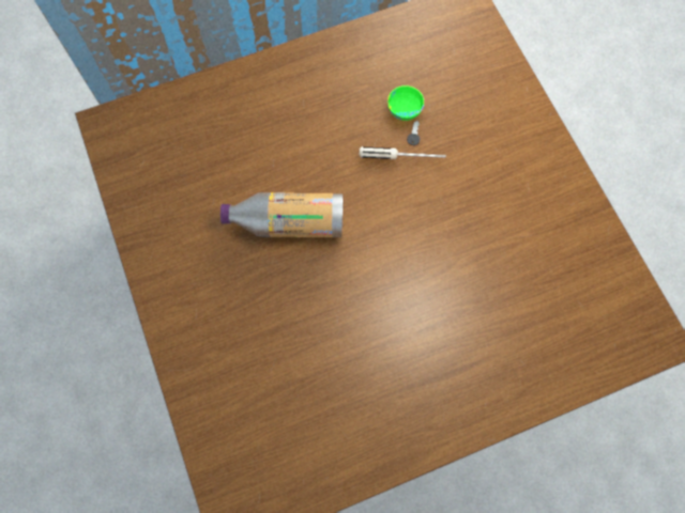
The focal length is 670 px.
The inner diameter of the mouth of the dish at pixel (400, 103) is 5.8 cm.
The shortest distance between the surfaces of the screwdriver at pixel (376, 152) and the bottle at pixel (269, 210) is 8.7 cm.
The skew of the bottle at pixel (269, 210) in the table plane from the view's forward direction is 90°.
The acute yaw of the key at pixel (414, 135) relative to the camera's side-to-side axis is 68°.
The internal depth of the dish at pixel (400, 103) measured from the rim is 1.4 cm.
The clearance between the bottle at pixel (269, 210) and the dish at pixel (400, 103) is 17.8 cm.
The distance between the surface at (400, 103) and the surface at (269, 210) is 31.0 cm.
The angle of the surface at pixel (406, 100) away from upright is 90°.
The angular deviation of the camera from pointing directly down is 19°.
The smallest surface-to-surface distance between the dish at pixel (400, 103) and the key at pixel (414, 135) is 0.6 cm.
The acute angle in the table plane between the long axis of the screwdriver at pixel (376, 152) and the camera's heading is 87°.
